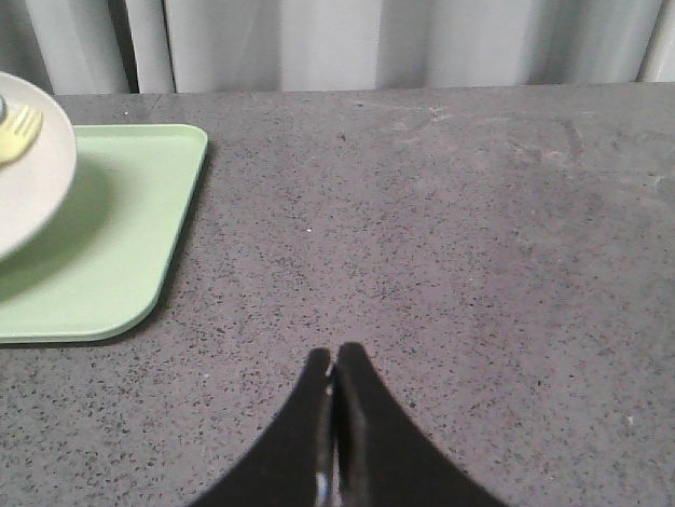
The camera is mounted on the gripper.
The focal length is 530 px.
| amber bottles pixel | Amber bottles not found. |
